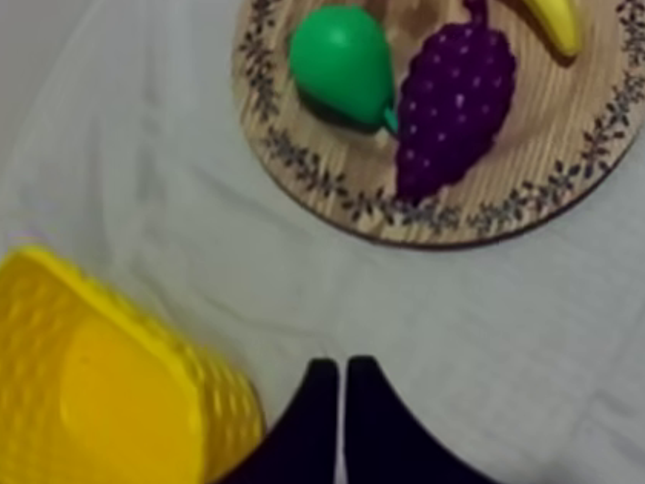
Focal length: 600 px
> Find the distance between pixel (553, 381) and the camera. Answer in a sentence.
The camera is separated from pixel (553, 381) by 34.9 centimetres.
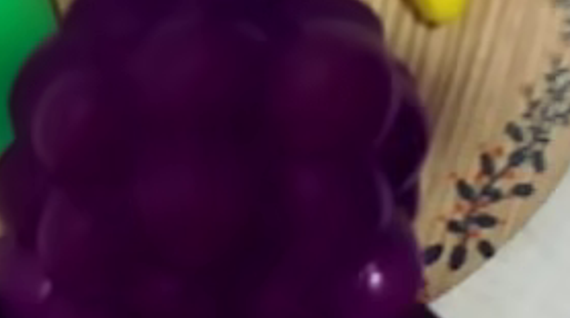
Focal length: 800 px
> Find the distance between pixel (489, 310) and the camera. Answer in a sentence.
The camera is separated from pixel (489, 310) by 29.4 centimetres.
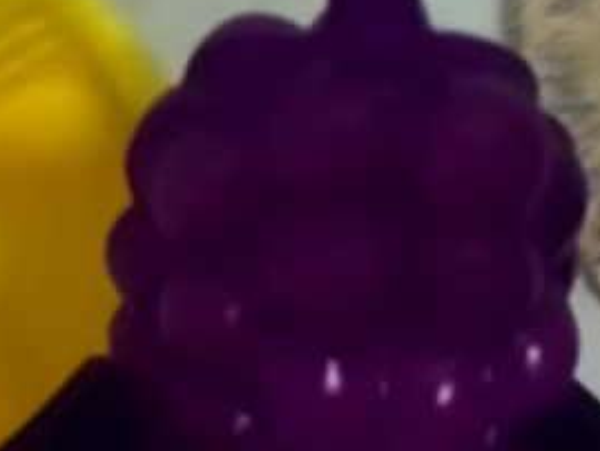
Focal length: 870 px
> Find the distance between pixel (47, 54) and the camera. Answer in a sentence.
The camera is separated from pixel (47, 54) by 34.9 centimetres.
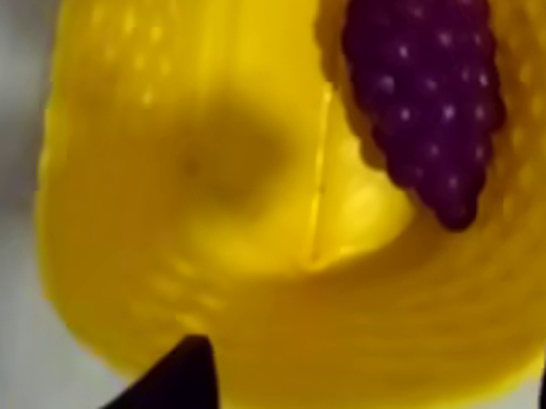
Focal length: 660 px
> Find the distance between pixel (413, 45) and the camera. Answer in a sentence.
The camera is separated from pixel (413, 45) by 25.8 centimetres.
